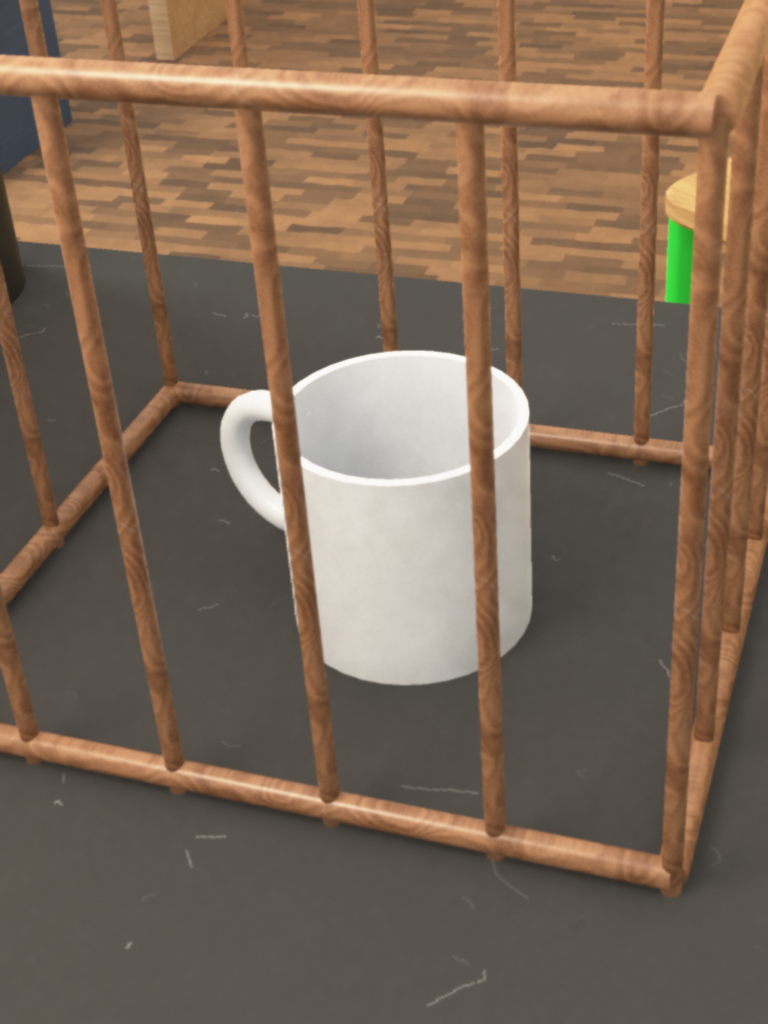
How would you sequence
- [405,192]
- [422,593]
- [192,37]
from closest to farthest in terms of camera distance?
[422,593] → [405,192] → [192,37]

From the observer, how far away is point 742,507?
0.458 m

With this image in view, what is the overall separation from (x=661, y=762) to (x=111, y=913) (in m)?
0.162

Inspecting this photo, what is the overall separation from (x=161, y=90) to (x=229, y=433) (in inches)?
8.25

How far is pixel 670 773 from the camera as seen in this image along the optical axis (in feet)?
1.276

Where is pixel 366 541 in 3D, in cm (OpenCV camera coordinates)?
(-0.5, 0.9, 46.0)

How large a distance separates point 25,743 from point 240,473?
0.397ft

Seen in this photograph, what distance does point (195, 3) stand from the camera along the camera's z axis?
3494 mm

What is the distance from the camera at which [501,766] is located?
0.409 meters

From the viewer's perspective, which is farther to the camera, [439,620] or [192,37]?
[192,37]

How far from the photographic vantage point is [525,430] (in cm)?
46.9

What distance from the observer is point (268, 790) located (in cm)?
44.3

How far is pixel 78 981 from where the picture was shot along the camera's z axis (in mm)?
404

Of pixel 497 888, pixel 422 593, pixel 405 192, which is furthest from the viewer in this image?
pixel 405 192

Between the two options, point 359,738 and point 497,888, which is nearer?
point 497,888

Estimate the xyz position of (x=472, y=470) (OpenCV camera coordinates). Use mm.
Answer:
(20, -9, 356)

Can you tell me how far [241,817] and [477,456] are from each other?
0.151 meters

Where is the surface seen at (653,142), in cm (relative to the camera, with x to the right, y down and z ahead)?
(8.8, -12.1, 51.0)

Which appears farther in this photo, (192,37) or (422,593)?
(192,37)

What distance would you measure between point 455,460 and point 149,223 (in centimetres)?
16.1

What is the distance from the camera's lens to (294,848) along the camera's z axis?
0.437 m

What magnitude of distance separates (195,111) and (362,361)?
280.4 centimetres

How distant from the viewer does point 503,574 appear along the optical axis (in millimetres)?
481
